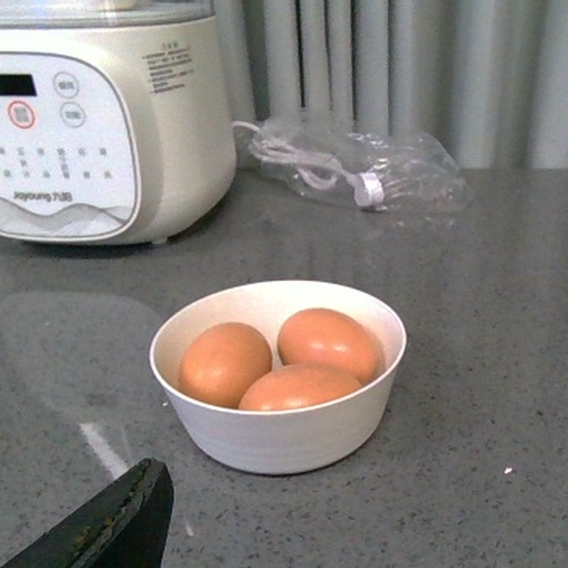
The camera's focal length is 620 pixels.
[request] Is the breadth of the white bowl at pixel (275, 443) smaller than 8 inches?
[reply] yes
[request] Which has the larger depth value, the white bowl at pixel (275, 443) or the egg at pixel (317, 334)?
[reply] egg
